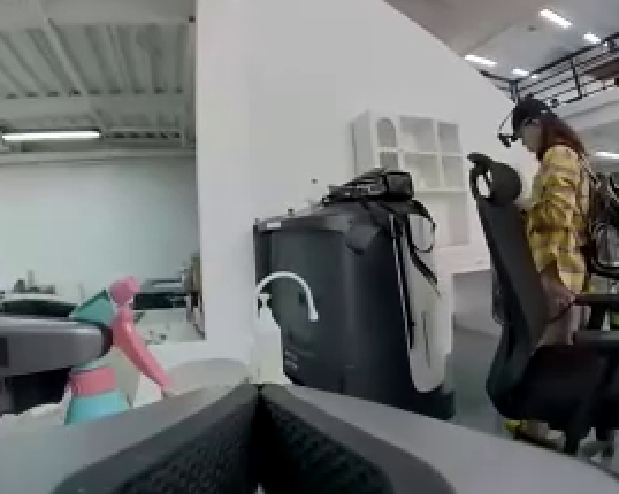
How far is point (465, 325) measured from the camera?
3223 millimetres

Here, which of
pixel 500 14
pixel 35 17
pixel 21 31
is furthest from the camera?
pixel 500 14

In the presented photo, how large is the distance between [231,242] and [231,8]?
1.26 meters

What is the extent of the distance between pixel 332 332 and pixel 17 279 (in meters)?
4.84

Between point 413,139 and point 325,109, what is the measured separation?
83.8 centimetres

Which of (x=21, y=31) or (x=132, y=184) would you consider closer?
(x=21, y=31)

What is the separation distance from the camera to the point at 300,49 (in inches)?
103.07

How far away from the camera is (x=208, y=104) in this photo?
157.5 cm

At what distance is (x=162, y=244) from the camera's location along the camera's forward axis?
183.14 inches

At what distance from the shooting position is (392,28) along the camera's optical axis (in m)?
3.04

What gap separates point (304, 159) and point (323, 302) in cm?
158.7

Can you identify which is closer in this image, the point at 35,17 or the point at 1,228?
the point at 35,17

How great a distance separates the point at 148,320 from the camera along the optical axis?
6.501 feet

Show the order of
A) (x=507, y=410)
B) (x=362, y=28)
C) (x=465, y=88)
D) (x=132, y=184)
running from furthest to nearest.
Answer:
(x=132, y=184) > (x=465, y=88) > (x=362, y=28) > (x=507, y=410)

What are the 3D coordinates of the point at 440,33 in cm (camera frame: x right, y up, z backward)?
(308.1, 470.1, -682.1)

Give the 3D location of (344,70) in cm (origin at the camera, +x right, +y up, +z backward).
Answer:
(33.0, 152.7, -279.3)

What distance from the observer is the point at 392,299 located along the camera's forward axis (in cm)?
138.8

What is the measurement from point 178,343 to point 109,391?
4.817ft

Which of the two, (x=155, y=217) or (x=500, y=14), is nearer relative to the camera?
(x=155, y=217)

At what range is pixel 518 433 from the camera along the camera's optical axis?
4.495 feet

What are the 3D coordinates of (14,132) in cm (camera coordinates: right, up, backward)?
(-336.1, 126.1, -300.3)

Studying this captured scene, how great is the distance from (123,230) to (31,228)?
1341 mm

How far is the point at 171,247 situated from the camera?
4.70 m
